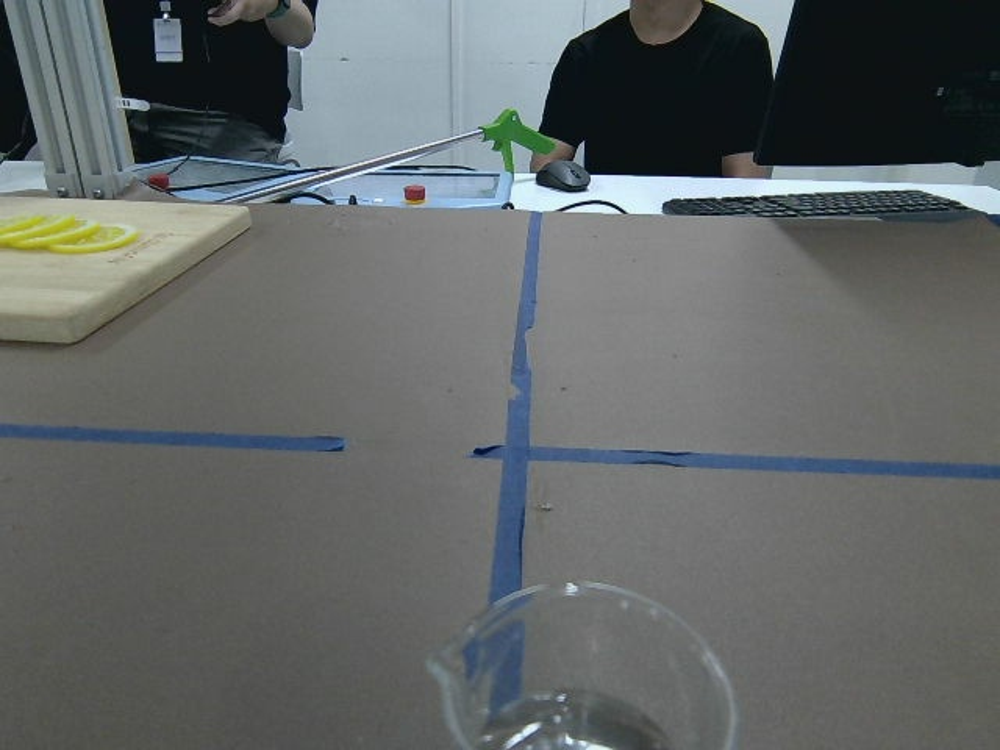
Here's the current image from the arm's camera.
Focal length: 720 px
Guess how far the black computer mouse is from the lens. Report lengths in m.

Approx. 1.193 metres.

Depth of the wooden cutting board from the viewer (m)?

Approx. 0.401 metres.

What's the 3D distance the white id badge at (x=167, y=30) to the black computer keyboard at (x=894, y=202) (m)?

Approx. 1.422 metres.

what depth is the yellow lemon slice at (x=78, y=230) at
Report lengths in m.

Approx. 0.485 metres.

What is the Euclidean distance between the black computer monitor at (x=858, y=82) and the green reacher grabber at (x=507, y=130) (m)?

Approx. 0.624 metres.

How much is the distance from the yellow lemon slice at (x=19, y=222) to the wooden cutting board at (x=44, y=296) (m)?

Approx. 0.125 metres.

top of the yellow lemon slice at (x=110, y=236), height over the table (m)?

Approx. 0.021 metres.

